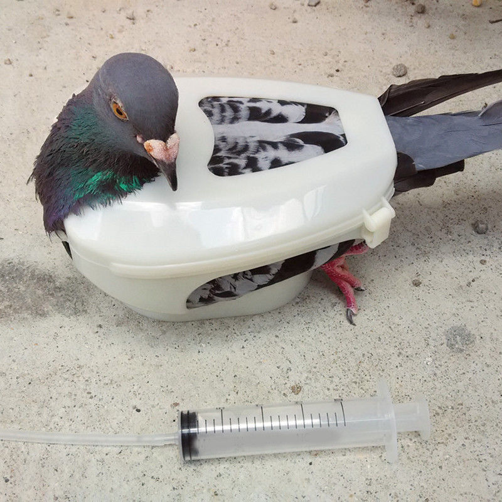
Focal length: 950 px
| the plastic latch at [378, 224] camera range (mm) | 417 |
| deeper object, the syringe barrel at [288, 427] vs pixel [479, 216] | pixel [479, 216] |
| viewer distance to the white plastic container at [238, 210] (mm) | 407 |
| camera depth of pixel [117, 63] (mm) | 379 |
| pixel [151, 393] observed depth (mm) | 446 |
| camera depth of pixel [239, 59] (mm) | 595 |
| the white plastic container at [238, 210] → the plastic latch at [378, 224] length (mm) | 62 |
